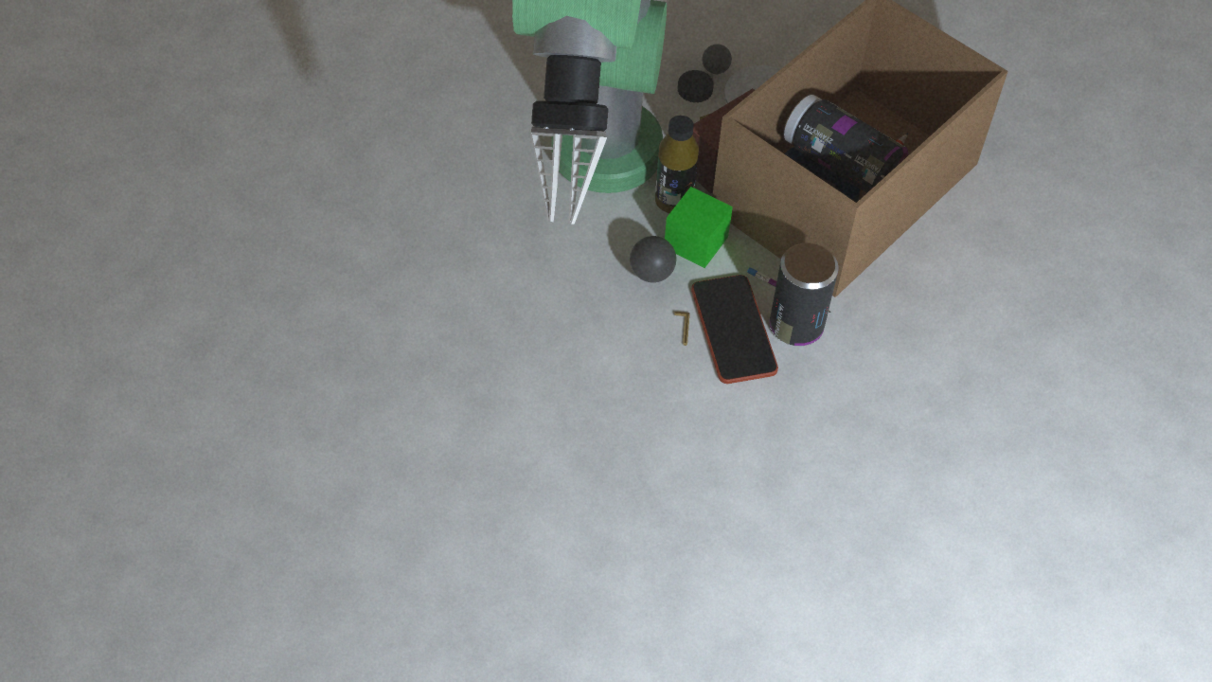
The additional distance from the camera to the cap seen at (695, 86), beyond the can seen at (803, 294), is 0.31 meters.
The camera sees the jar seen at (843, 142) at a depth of 1.92 meters.
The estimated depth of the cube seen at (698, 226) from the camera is 1.91 meters.
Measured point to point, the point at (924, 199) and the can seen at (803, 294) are 0.27 meters apart.
